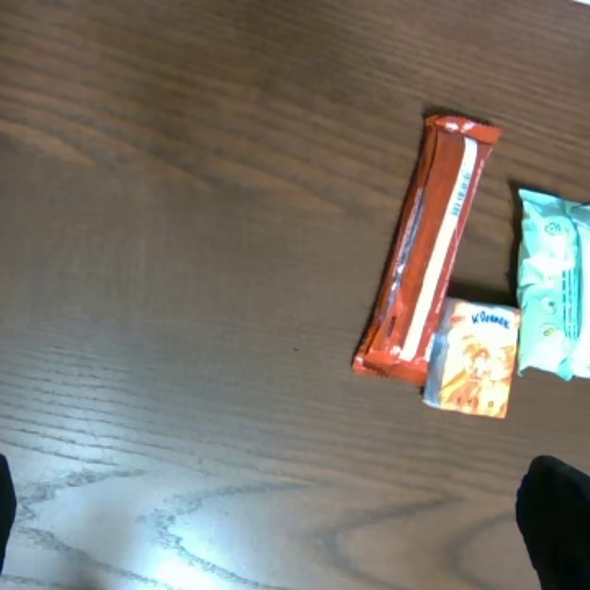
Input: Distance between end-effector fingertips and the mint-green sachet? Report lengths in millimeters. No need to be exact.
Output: 321 mm
